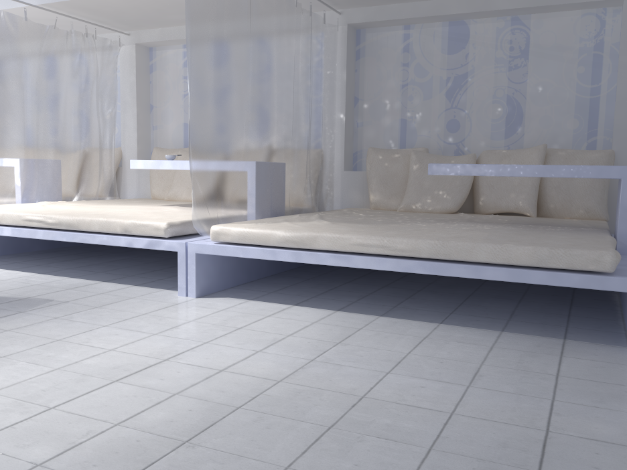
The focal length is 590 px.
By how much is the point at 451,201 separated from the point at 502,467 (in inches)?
120

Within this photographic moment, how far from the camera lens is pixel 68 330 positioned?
2531mm

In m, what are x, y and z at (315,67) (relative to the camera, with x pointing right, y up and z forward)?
(0.02, 1.25, 4.48)

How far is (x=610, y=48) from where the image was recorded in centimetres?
421

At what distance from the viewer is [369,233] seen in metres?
2.87

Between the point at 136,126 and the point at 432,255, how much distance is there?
4.09m

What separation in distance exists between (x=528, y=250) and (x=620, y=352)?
0.53 m

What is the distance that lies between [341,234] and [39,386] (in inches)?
57.7

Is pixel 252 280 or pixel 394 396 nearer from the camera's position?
pixel 394 396

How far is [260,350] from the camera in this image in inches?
90.2

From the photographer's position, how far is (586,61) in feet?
14.1

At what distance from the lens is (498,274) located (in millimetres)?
2516

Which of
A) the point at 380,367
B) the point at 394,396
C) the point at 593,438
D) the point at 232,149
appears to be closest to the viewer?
the point at 593,438

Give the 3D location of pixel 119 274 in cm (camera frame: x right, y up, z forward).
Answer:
(-127, -26, 390)

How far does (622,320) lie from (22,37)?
4.64m

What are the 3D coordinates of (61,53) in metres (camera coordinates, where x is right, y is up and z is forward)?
(-2.14, 1.53, 5.08)

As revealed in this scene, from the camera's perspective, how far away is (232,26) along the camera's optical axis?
11.5 feet

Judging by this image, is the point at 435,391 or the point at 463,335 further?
the point at 463,335

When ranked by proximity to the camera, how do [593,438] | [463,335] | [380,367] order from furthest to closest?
1. [463,335]
2. [380,367]
3. [593,438]

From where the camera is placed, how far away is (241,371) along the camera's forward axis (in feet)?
6.72

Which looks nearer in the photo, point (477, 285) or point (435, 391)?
point (435, 391)

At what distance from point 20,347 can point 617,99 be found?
3895 mm

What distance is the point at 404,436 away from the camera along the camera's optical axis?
5.12 feet
